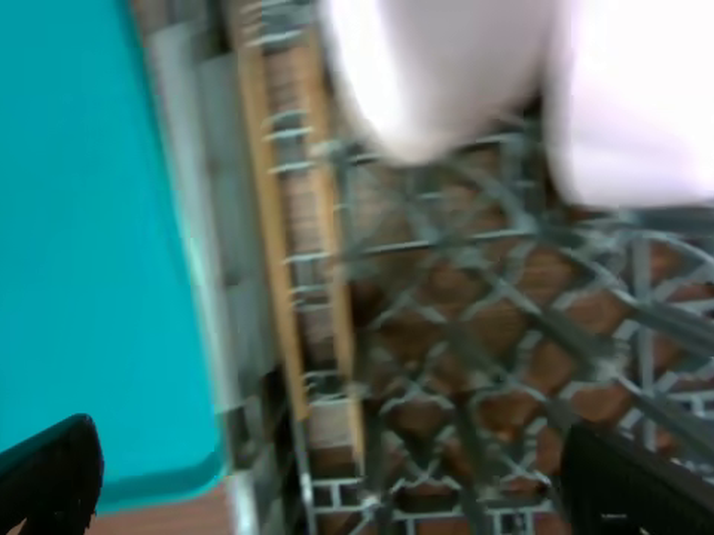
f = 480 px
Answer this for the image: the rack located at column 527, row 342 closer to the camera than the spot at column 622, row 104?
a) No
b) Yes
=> a
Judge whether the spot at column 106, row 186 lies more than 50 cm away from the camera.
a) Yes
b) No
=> b
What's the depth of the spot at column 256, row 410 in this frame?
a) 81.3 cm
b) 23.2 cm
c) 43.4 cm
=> b
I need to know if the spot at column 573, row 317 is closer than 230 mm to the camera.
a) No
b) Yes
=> a
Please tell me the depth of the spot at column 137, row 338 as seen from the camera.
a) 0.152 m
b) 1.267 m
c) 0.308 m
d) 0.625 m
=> c
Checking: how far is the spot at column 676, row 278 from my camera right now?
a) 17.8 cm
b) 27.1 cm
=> b
